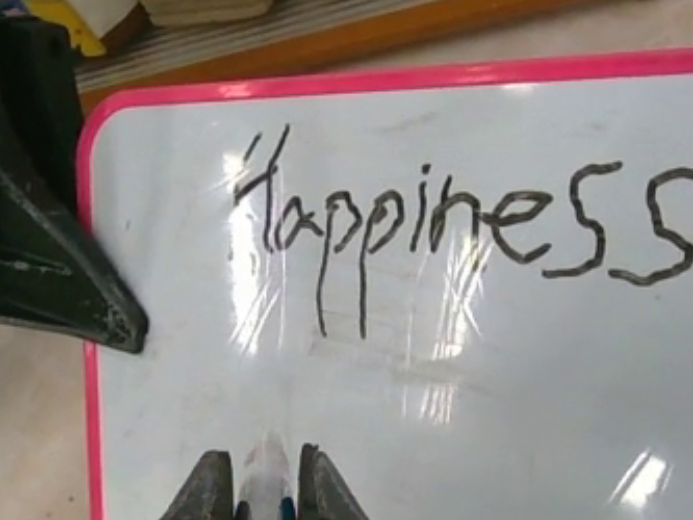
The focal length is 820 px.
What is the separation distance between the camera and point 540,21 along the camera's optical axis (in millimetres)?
505

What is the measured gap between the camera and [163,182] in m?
0.284

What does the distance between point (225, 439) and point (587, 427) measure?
4.79 inches

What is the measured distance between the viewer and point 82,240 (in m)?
0.288

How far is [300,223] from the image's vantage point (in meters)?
0.259

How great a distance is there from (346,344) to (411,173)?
5.5cm

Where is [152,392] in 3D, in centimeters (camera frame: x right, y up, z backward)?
(-7.1, -4.8, -29.1)

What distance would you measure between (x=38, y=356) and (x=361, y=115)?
0.339m

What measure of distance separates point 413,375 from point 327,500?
0.434 feet

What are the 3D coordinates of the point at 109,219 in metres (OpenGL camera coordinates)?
(-0.087, 0.015, -0.297)

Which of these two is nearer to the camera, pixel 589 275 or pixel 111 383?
pixel 589 275

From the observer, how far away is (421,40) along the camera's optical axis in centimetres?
53.0

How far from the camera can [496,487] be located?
0.231 m

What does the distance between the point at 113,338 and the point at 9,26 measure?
120 millimetres

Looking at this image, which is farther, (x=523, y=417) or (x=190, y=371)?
(x=190, y=371)

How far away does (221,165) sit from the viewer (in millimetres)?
272

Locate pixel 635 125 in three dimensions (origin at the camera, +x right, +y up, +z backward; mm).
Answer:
(71, 33, -212)

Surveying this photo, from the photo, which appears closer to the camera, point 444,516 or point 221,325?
point 444,516

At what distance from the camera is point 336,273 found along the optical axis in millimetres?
254

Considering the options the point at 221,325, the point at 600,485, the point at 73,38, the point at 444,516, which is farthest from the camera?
the point at 73,38

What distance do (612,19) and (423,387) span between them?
1.070ft

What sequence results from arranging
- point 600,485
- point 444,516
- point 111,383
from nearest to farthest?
point 600,485, point 444,516, point 111,383

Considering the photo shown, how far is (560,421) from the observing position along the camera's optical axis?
0.728 feet
